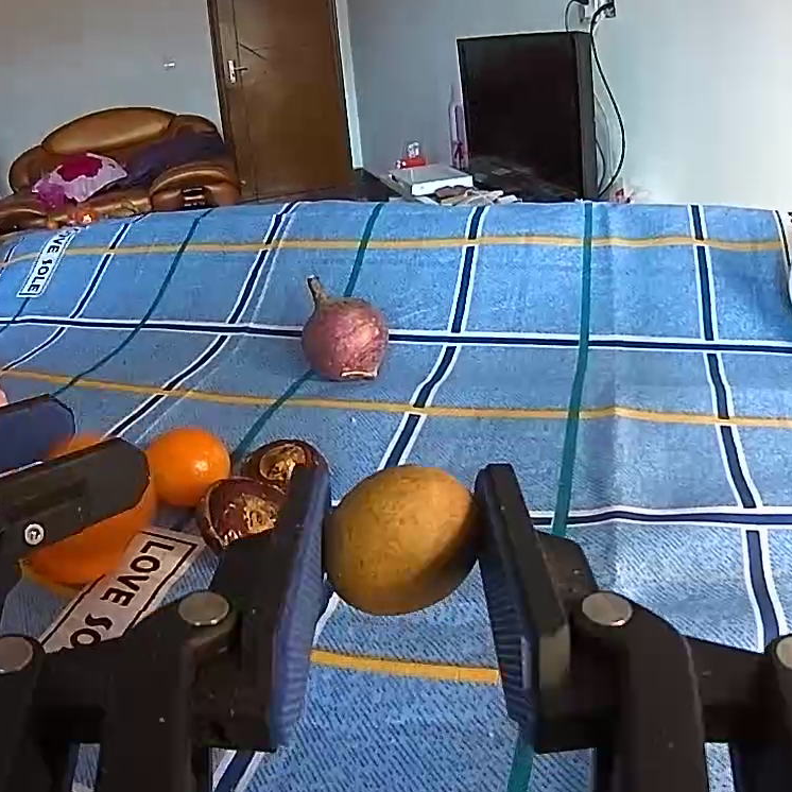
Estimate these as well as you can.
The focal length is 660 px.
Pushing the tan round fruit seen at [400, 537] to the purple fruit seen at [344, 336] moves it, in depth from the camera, farther
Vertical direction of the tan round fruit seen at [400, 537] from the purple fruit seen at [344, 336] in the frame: down
